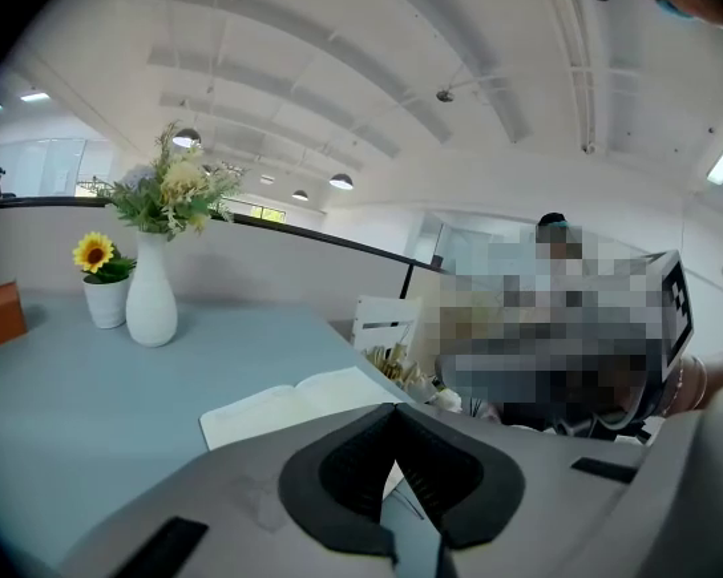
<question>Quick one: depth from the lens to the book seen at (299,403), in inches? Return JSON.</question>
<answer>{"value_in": 10.5}</answer>
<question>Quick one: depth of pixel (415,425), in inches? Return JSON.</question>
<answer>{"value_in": 3.1}</answer>
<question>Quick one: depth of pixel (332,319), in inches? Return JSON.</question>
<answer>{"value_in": 33.6}</answer>
